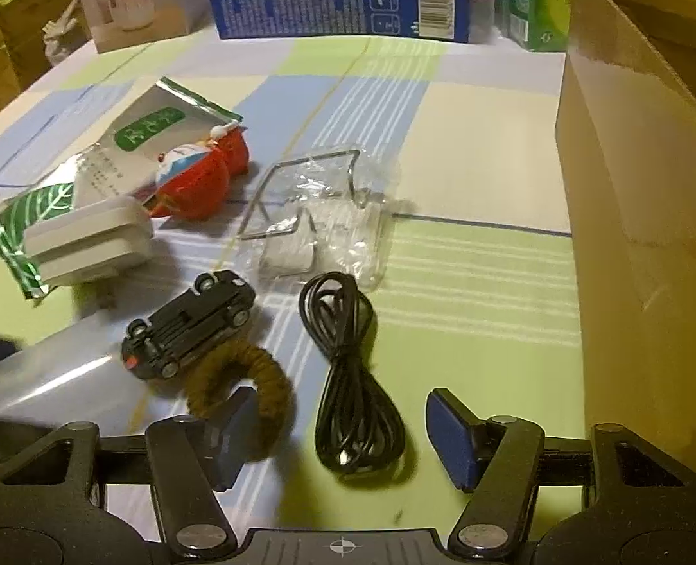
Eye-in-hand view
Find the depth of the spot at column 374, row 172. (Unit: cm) 29.0cm
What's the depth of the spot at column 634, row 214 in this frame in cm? 14.3cm
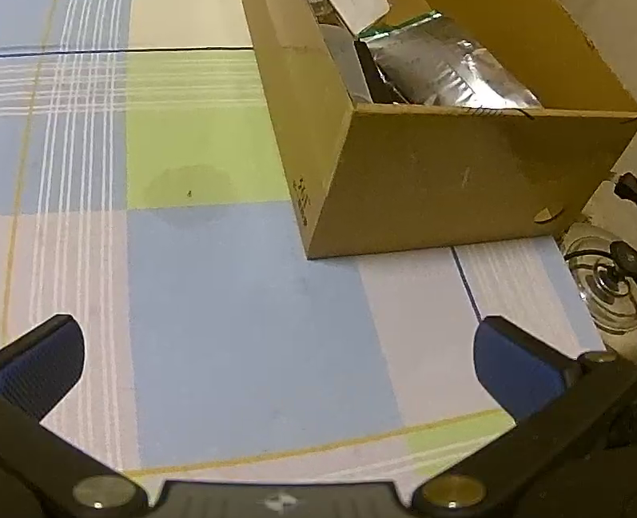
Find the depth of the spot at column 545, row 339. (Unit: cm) 39.5cm
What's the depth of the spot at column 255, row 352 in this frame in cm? 34.9cm
